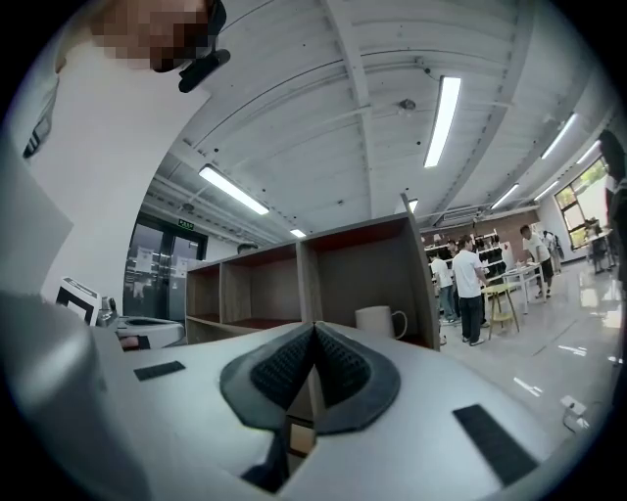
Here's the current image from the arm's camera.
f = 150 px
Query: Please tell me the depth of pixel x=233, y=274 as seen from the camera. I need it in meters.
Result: 0.491
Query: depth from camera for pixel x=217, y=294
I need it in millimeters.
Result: 621
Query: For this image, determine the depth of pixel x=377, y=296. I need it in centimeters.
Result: 36.8
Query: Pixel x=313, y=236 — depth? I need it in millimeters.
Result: 339
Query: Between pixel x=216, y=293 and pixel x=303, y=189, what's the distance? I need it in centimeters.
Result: 244.3
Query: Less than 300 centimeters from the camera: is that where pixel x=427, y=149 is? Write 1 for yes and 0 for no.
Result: 1
